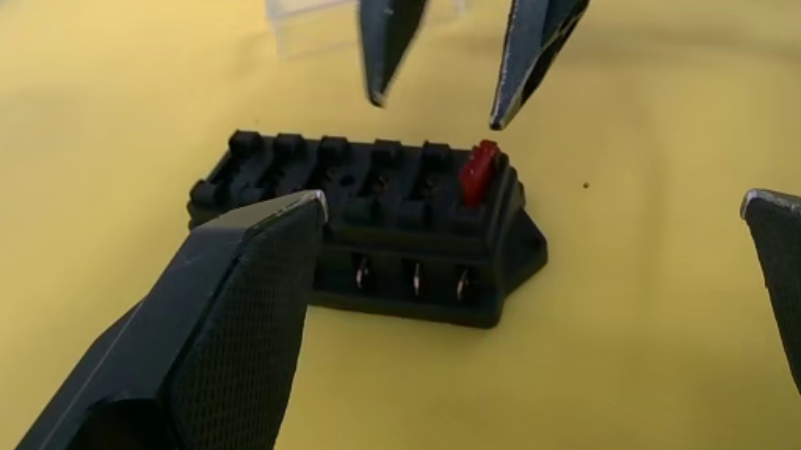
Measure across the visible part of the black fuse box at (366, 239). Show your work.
Physical size: about 4.7 cm
Edges: (363, 310), (371, 144)
Apparent size = sqrt((371 - 363)^2 + (310 - 144)^2) = 166 px
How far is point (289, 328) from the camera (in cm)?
8.5
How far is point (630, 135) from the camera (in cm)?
22.0
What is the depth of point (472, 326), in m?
0.167
